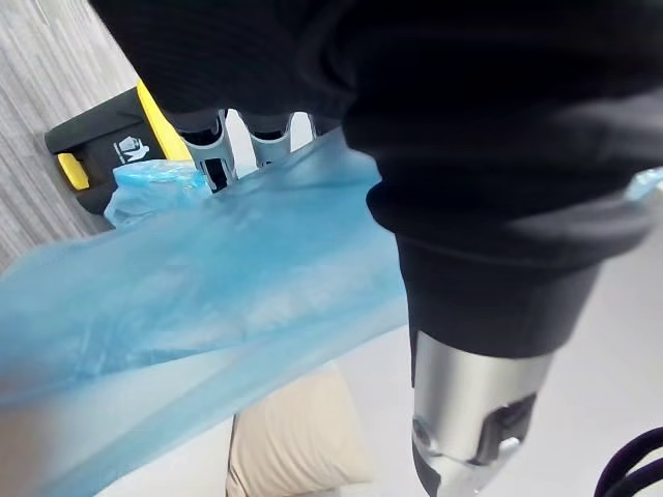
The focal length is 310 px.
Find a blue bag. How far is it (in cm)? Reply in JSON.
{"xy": [155, 326], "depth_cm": 10.1}
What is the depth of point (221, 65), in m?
0.070
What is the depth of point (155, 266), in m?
0.105
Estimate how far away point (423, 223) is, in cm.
6.1
